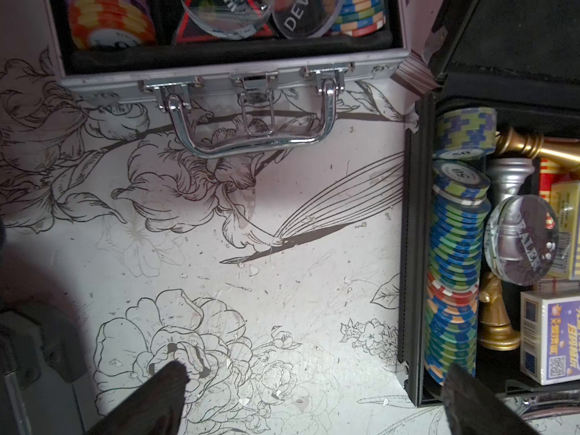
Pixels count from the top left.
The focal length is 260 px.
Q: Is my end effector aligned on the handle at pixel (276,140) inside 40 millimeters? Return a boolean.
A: false
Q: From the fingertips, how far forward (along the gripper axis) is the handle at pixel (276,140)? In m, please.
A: 0.123 meters
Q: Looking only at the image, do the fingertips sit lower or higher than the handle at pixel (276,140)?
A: lower
